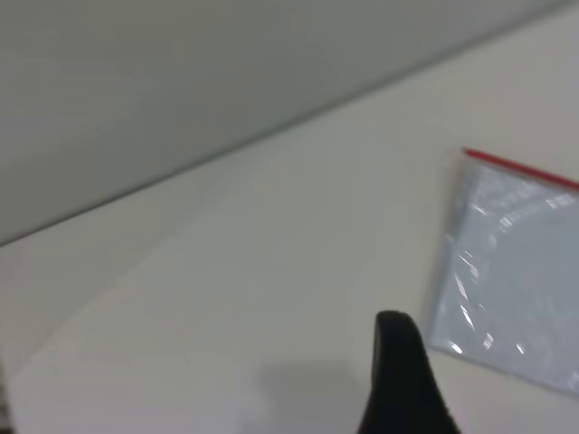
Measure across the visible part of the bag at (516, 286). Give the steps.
Real span ~ 23.3 cm
Opposite edges: (496, 369), (546, 172)
Span in pixels = sqrt((546 - 496)**2 + (369 - 172)**2) = 203 px
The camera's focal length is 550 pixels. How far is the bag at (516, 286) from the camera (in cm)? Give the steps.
Distance = focal length * real span / span in pixels = 550 * 23.3 / 203 = 63.1 cm
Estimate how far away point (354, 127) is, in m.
0.682
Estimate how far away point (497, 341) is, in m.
0.599
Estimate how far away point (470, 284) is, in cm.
61.8
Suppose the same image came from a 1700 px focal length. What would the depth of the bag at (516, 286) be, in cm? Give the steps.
Distance = focal length * real span / span in pixels = 1700 * 23.3 / 203 = 195.1 cm
